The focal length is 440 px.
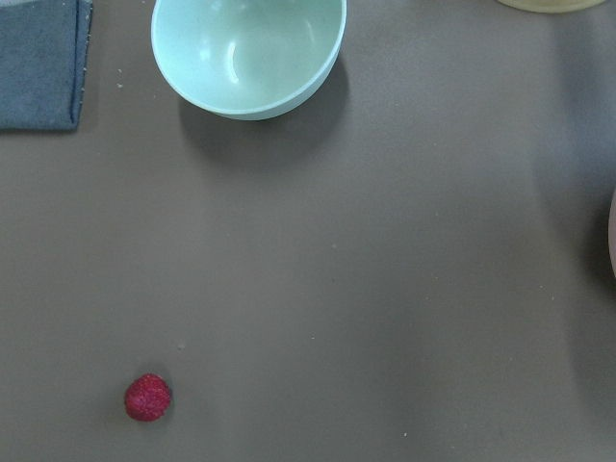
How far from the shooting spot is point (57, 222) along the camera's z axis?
0.364 meters

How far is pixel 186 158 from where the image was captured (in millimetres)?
353

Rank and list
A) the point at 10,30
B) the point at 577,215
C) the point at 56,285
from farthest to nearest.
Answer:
1. the point at 10,30
2. the point at 56,285
3. the point at 577,215

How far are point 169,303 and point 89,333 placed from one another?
0.070 meters

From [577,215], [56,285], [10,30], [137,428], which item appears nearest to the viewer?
[577,215]

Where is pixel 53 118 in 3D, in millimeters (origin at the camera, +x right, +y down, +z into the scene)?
(-208, -90, 361)

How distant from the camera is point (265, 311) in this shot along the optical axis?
0.327 metres

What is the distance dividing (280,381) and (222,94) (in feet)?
0.703

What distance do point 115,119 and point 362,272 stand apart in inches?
9.36

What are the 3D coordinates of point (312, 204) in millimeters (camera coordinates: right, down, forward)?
(2, -19, 331)

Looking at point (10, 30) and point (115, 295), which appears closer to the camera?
point (115, 295)

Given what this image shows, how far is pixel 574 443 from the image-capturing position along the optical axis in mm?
283

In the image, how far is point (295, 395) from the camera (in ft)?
1.036

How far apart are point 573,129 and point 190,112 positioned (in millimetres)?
283

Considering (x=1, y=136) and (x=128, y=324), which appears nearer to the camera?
(x=128, y=324)

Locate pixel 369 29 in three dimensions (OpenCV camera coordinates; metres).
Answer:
(0.046, -0.153, 0.341)

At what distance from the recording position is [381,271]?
317 millimetres

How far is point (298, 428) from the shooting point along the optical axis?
0.313 metres

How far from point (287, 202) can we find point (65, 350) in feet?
0.690

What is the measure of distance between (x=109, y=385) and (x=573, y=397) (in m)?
0.328

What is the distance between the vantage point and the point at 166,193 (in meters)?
0.352

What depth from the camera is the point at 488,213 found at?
30.9 centimetres

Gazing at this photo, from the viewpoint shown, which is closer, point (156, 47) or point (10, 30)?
point (156, 47)
